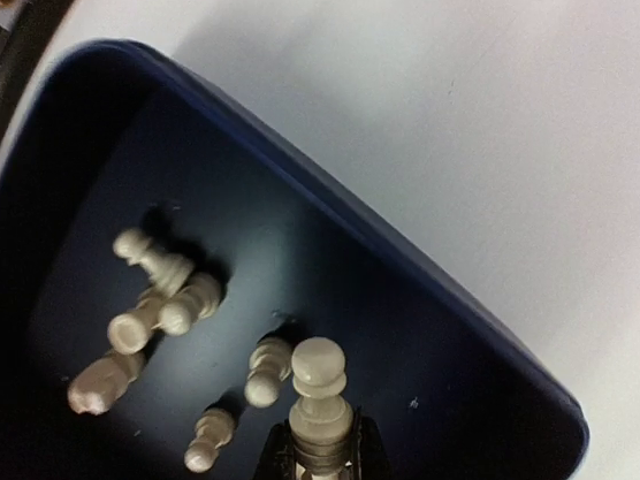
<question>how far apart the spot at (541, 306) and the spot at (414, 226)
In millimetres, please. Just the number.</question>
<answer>64</answer>
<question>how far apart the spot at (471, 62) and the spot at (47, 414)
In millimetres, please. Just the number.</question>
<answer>243</answer>
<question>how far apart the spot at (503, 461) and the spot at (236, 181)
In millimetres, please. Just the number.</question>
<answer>135</answer>
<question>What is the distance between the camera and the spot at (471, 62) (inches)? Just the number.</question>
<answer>5</answer>
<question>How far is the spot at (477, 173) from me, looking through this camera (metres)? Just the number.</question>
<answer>0.13</answer>
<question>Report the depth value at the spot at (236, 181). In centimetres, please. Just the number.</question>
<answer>13</answer>
